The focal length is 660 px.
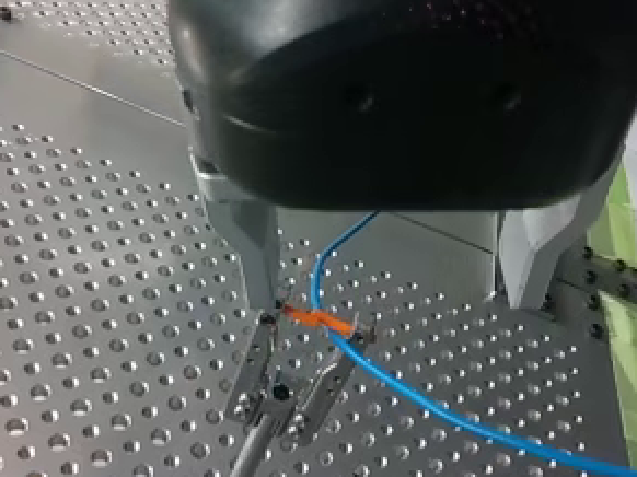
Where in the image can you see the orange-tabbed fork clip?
(322, 322)

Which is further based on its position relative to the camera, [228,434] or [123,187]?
[123,187]

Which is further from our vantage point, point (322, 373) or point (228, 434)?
point (228, 434)

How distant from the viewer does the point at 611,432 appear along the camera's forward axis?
0.41 m

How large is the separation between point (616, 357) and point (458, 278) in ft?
0.41

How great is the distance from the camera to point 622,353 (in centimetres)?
46.5

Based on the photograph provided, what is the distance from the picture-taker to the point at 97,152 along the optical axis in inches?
17.79

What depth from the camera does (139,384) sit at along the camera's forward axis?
34.0cm

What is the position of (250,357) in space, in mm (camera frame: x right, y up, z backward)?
(-20, -36, -199)

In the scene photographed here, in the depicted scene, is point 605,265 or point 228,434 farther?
point 605,265

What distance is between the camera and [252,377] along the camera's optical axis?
20.5 centimetres

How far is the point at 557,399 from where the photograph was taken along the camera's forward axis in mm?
420

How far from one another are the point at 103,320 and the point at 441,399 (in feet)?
0.64

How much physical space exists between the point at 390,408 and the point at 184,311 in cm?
12.9

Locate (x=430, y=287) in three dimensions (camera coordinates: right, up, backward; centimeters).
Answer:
(7.7, -3.4, -45.6)

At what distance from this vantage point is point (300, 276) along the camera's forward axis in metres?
0.42

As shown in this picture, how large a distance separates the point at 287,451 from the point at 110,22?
403 millimetres

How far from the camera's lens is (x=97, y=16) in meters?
0.57
